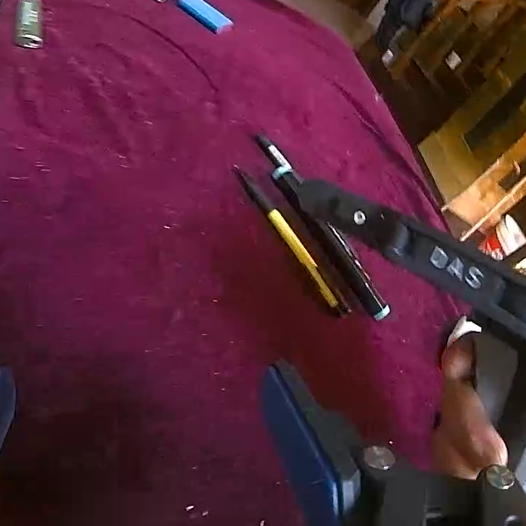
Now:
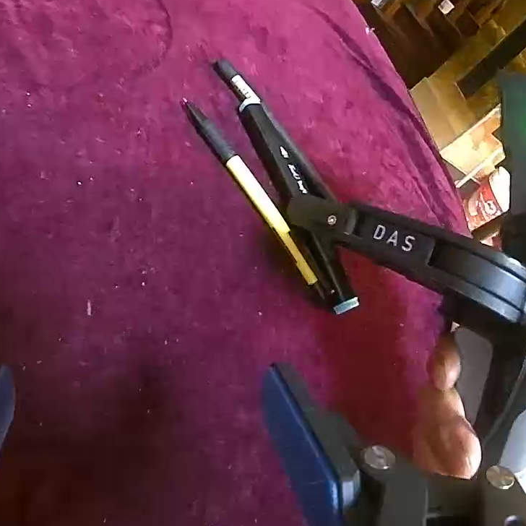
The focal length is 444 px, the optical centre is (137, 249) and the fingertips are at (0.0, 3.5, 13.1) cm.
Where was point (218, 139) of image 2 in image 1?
[261, 196]
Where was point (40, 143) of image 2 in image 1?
[135, 195]
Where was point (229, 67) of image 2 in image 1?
[266, 139]
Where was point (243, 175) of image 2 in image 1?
[281, 226]
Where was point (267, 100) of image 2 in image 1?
[297, 167]
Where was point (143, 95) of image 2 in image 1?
[205, 160]
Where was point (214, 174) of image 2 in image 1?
[259, 224]
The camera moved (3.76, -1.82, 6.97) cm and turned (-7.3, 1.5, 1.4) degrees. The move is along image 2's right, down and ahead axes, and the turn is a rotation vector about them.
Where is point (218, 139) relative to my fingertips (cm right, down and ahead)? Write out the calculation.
Same point in image 1: (261, 196)
Lens distortion: too large to triangulate
Estimated depth ≈ 25.3 cm
Right of the camera ≈ 4.8 cm
Down from the camera ≈ -6.5 cm
From the fingertips = (right, down, depth) - fingertips = (4.8, -6.5, 25.3) - (0.0, 3.5, 13.1) = (4.8, -10.0, 12.2) cm
Is that point where the fingertips would close? no
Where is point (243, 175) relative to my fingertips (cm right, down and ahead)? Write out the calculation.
Same point in image 1: (281, 226)
Lens distortion: too large to triangulate
Estimated depth ≈ 24.2 cm
Right of the camera ≈ 6.0 cm
Down from the camera ≈ -4.1 cm
From the fingertips = (right, down, depth) - fingertips = (6.0, -4.1, 24.2) - (0.0, 3.5, 13.1) = (6.0, -7.6, 11.1) cm
Is that point where the fingertips would close? no
